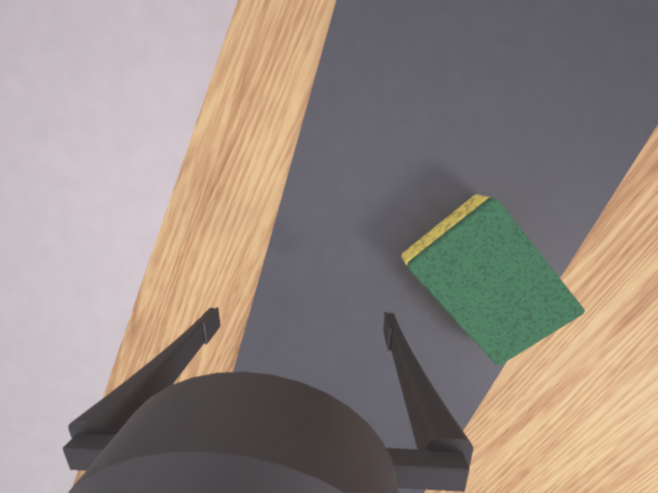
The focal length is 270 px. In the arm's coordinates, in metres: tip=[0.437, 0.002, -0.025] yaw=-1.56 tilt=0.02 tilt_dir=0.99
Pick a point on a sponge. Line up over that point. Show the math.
Sponge: at (492, 279)
Spot straight below the gripper: (310, 286)
Gap right in the picture ≈ 0.119 m
Gap up in the picture ≈ 0.021 m
Picture right, in the arm's axes = (cos(yaw), sin(yaw)) = (cos(-1.56), sin(-1.56)) = (0.011, -1.000)
Picture up, in the arm's axes = (-sin(yaw), cos(yaw)) = (1.000, 0.011)
Move = gap right · picture right + gap up · picture up = 0.119 · (0.011, -1.000) + 0.021 · (1.000, 0.011) = (0.022, -0.119) m
New position = tip + move = (0.437, 0.002) + (0.022, -0.119) = (0.459, -0.117) m
Distance to move = √(0.022² + (-0.119)²) = 0.121 m
Lined up to begin with (within 0.02 m)? 0.121 ≥ 0.02, so no
